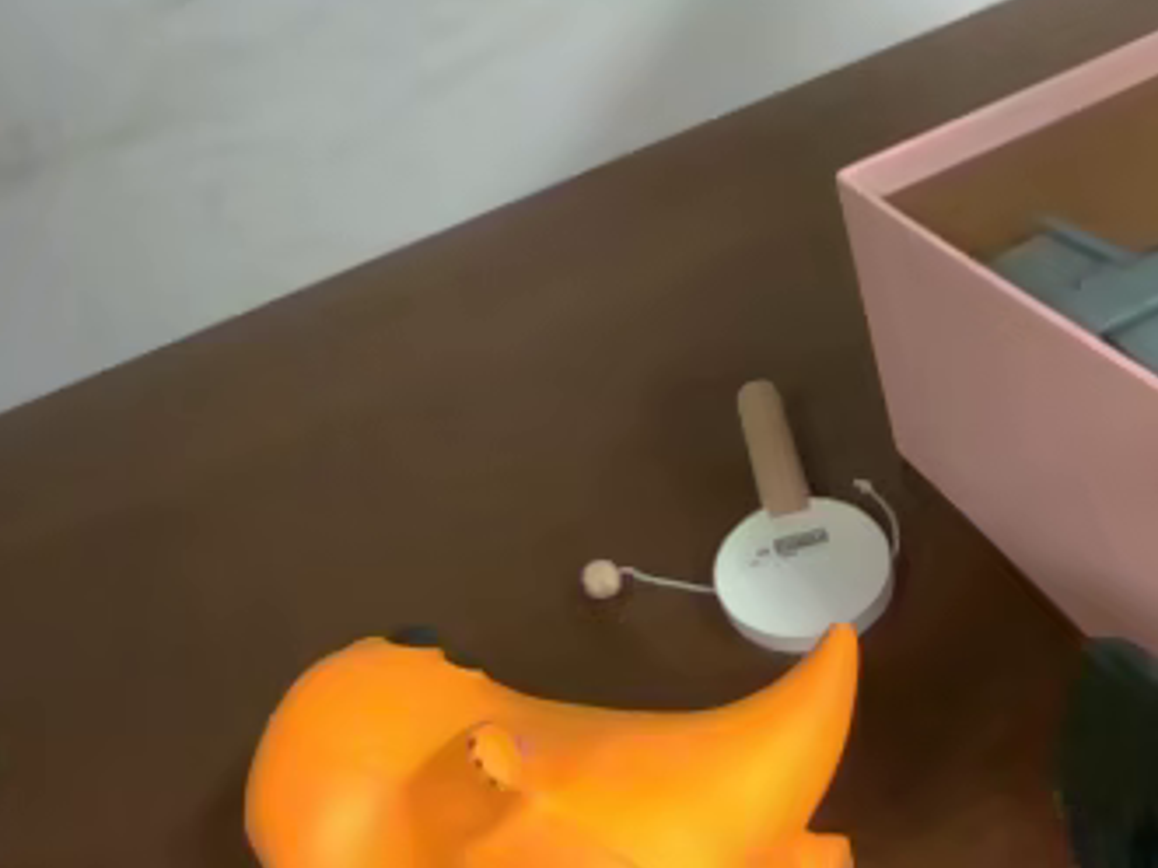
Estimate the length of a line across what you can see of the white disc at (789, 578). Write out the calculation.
Actual span ≈ 5.1 cm
Edges: (720, 602), (893, 544)
Span in the image = √((893 − 720)² + (602 − 544)²) = 182 px
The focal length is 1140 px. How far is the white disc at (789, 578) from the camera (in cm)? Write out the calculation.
Distance from the camera = focal length × actual span / span in the image = 1140 × 5.1 / 182 = 31.9 cm
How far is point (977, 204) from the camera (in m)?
0.323
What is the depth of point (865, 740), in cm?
28.0
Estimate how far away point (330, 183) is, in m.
0.614
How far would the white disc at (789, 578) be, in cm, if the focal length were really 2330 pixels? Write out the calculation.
Distance from the camera = focal length × actual span / span in the image = 2330 × 5.1 / 182 = 65.3 cm
